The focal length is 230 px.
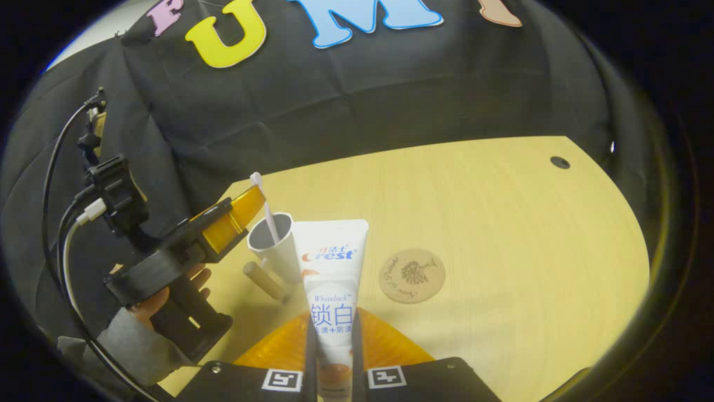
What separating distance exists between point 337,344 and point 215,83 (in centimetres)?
87.6

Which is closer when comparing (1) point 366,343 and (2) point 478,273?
(1) point 366,343

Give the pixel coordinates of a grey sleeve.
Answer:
(139,351)

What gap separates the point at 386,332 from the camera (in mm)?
102

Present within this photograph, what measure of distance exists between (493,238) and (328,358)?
1.004 ft

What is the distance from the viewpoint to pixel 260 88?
58.8 centimetres

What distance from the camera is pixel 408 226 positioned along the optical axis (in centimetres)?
37.4

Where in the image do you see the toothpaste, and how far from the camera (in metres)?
(331, 291), 0.109 metres

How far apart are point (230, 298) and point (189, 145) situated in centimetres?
79.0

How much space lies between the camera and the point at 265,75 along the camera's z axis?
0.558 m

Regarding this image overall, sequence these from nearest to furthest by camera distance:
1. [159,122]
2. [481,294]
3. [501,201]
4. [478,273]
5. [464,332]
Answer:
[464,332] → [481,294] → [478,273] → [501,201] → [159,122]

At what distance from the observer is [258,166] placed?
2.543 ft

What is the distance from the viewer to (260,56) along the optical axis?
0.513 meters

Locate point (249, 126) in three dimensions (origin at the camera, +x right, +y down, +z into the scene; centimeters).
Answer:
(-36.4, -29.9, 67.7)

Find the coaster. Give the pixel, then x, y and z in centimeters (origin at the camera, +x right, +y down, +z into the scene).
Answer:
(411, 275), at (7.8, 11.5, 28.7)

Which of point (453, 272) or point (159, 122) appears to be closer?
point (453, 272)

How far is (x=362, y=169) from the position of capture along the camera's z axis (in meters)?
0.583

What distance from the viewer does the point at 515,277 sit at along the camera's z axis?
0.237 m

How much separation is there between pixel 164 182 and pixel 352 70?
0.926 meters

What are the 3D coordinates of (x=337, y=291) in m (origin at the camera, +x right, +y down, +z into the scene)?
(-0.009, 0.054, 0.109)
